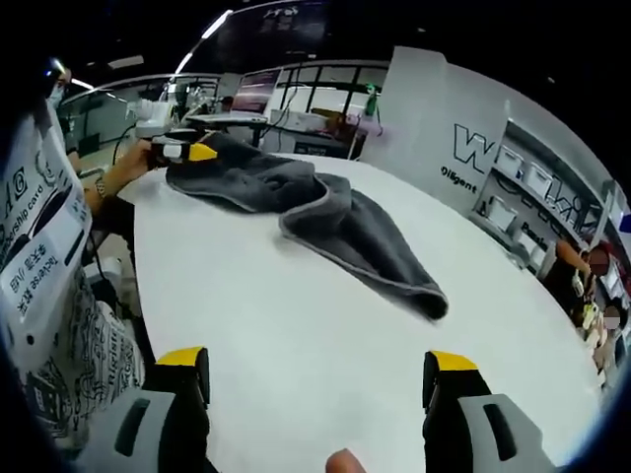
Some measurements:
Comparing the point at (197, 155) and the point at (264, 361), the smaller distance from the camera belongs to the point at (264, 361).
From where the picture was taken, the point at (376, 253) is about 10.4 in away.
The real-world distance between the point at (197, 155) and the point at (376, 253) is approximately 12.4 in.
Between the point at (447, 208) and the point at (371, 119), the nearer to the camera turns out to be the point at (447, 208).
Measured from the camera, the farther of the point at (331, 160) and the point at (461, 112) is the point at (461, 112).
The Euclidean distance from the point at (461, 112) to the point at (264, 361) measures 115.1 in.
